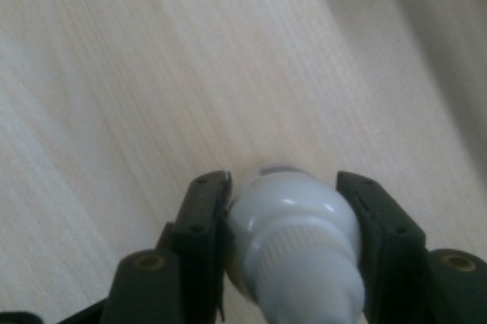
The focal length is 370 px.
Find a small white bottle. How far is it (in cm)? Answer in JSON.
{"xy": [293, 256], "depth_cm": 6.8}
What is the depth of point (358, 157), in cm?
13.1
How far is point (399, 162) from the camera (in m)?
0.132
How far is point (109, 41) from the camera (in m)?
0.121
